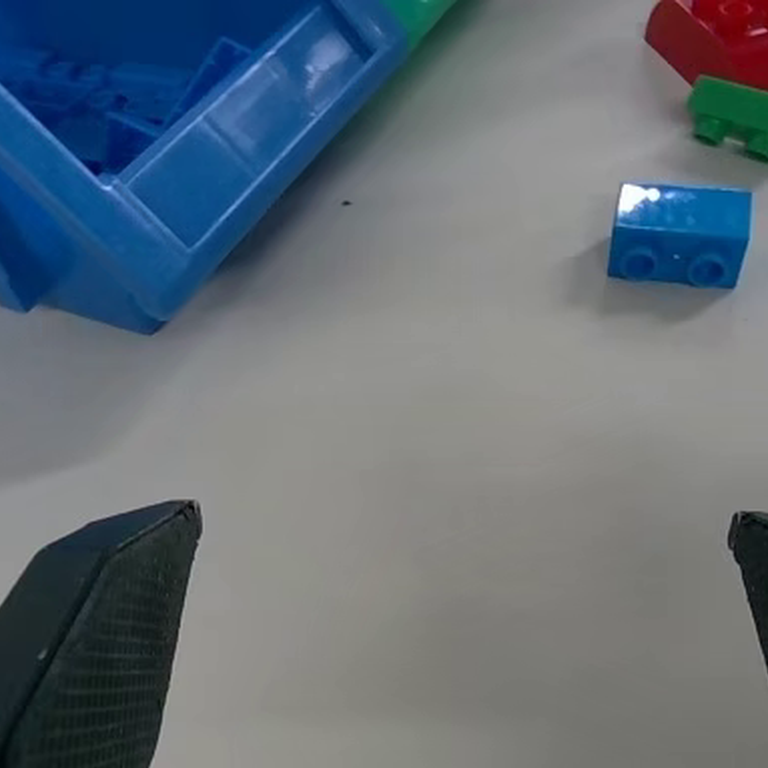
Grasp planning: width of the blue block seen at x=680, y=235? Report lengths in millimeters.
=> 32 millimeters
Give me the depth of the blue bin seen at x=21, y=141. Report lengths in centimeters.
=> 16.5 centimeters
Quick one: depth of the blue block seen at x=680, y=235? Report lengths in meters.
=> 0.188 meters
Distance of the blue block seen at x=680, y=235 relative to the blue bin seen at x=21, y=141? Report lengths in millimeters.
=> 149 millimeters
